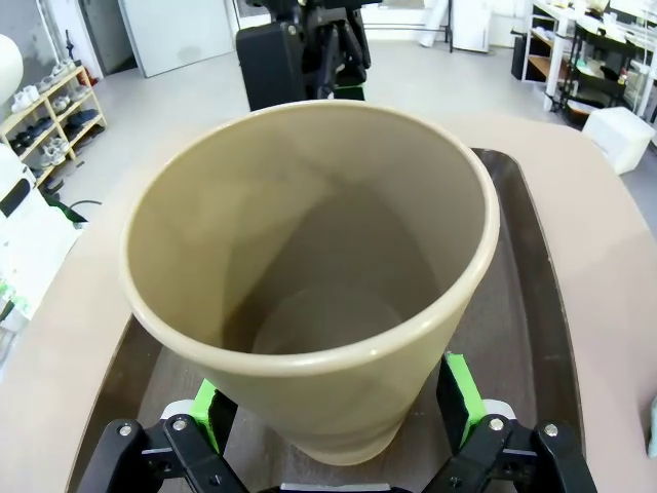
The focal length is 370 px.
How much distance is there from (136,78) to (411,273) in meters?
4.447

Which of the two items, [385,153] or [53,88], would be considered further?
[53,88]

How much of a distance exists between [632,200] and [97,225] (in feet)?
1.898

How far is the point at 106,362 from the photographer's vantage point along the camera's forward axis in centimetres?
23.9

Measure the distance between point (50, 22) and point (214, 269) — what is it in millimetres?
3440

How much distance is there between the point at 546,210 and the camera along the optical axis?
297 mm

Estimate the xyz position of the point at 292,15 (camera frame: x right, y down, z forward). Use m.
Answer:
(-0.022, -0.128, 0.170)

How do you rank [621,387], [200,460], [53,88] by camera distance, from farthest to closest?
[53,88], [621,387], [200,460]

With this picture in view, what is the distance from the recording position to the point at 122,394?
202mm

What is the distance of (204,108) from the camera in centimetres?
250.4

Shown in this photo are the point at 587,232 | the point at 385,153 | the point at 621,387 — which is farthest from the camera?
the point at 587,232

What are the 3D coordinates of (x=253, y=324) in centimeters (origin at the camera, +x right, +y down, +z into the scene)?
(-3.2, 2.7, 14.3)

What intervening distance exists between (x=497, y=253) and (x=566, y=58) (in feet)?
8.194

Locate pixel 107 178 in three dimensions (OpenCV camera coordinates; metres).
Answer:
(-1.443, -0.494, 2.041)

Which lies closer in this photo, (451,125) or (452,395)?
(452,395)

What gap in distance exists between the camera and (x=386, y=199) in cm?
12.1

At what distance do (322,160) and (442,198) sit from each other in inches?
1.63

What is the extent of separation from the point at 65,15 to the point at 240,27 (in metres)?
2.203

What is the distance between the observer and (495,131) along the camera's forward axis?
39.0cm

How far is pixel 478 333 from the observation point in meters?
0.221

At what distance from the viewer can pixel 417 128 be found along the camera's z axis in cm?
9.8

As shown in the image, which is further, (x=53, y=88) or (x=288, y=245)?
(x=53, y=88)

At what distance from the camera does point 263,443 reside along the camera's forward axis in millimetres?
190
